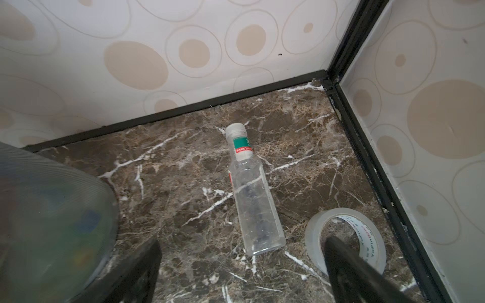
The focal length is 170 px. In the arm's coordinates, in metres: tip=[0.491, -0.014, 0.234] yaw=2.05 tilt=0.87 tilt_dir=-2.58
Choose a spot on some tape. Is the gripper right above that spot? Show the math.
Tape: pixel (372, 247)
Where the gripper would land: (251, 235)
Gap right in the picture: about 0.172 m
Gap up in the picture: about -0.017 m
Picture right, in the arm's axes = (cos(yaw), sin(yaw)) = (cos(2.05), sin(2.05)) = (-0.461, 0.887)
Picture up, in the arm's axes = (-sin(yaw), cos(yaw)) = (-0.887, -0.461)
Move = gap right * picture right + gap up * picture up = 0.172 * (-0.461, 0.887) + (-0.017) * (-0.887, -0.461) = (-0.064, 0.160) m
New position = tip + move = (0.491, -0.014) + (-0.064, 0.160) = (0.427, 0.146) m
Length of the move = sqrt((-0.064)^2 + 0.160^2) = 0.172 m
Lined up (within 0.02 m)? 0.172 >= 0.02, so no
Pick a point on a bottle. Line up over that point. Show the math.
Bottle: pixel (263, 236)
Where the gripper would land: (251, 235)
Gap right in the picture: about 0.017 m
Gap up in the picture: about -0.001 m
Picture right, in the arm's axes = (cos(yaw), sin(yaw)) = (cos(2.05), sin(2.05)) = (-0.461, 0.887)
Picture up, in the arm's axes = (-sin(yaw), cos(yaw)) = (-0.887, -0.461)
Move = gap right * picture right + gap up * picture up = 0.017 * (-0.461, 0.887) + (-0.001) * (-0.887, -0.461) = (-0.007, 0.016) m
New position = tip + move = (0.491, -0.014) + (-0.007, 0.016) = (0.484, 0.002) m
Length of the move = sqrt((-0.007)^2 + 0.016^2) = 0.017 m
Lined up before moving (within 0.02 m)? 0.017 < 0.02, so yes
